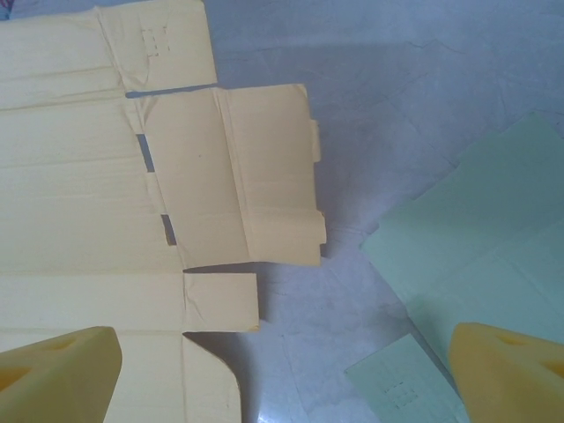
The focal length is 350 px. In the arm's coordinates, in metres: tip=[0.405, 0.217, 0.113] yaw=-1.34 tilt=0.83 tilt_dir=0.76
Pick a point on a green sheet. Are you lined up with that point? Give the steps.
Green sheet: pixel (398, 379)
Where the gripper would land, going straight down: (377, 319)
Error right in the picture ≈ 0.010 m
Error up in the picture ≈ -0.026 m
Picture right, in the arm's axes = (cos(yaw), sin(yaw)) = (cos(-1.34), sin(-1.34)) = (0.229, -0.973)
Picture up, in the arm's axes = (-sin(yaw), cos(yaw)) = (0.973, 0.229)
Move = error right · picture right + error up · picture up = 0.010 · (0.229, -0.973) + (-0.026) · (0.973, 0.229) = (-0.023, -0.016) m
New position = tip + move = (0.405, 0.217) + (-0.023, -0.016) = (0.382, 0.201) m
Distance to move = √((-0.023)² + (-0.016)²) = 0.028 m
Lined up (within 0.02 m)? 0.028 ≥ 0.02, so no
